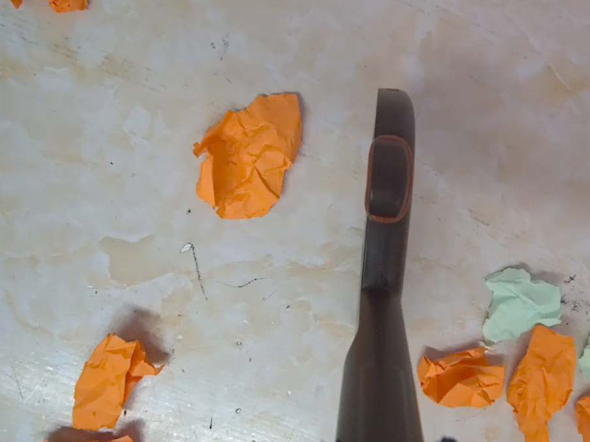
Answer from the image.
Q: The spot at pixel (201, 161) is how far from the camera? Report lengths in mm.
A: 295
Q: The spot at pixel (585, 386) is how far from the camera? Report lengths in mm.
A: 288
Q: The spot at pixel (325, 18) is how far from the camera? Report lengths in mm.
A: 294
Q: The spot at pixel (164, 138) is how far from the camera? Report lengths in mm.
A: 295
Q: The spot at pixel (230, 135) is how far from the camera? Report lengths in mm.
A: 288
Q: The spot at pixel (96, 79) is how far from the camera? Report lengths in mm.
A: 296
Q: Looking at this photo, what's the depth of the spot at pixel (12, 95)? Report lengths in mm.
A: 297
